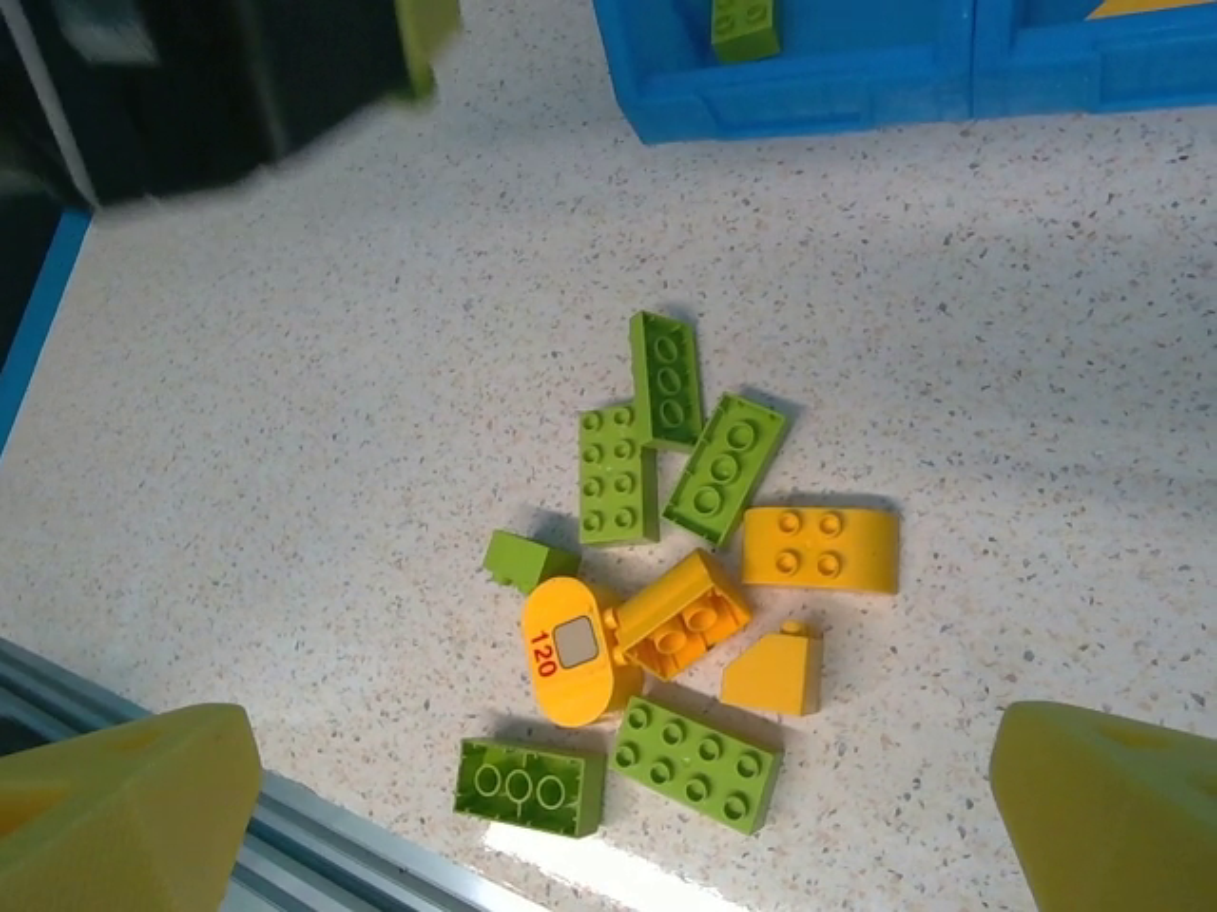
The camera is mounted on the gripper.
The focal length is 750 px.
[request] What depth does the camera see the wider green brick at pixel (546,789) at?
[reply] 316 mm
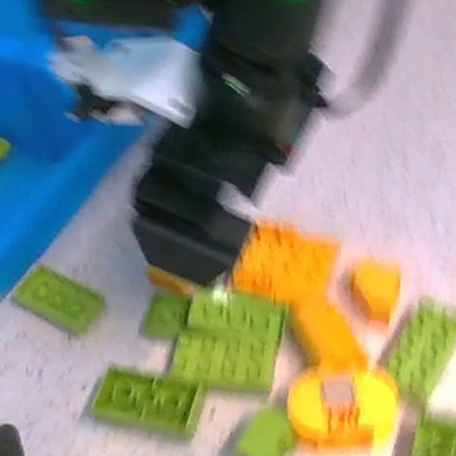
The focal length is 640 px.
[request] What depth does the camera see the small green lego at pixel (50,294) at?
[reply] 463 mm
